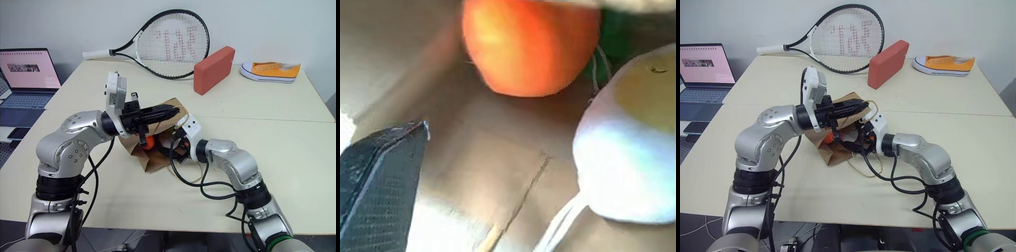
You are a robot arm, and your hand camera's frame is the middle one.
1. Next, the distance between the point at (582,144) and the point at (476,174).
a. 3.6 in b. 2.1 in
b
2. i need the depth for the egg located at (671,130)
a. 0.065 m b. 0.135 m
b
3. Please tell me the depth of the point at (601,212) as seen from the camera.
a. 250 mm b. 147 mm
b
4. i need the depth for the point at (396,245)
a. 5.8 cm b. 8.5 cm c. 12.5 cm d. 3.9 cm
b
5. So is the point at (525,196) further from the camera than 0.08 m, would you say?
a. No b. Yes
b
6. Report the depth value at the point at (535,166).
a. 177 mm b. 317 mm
a
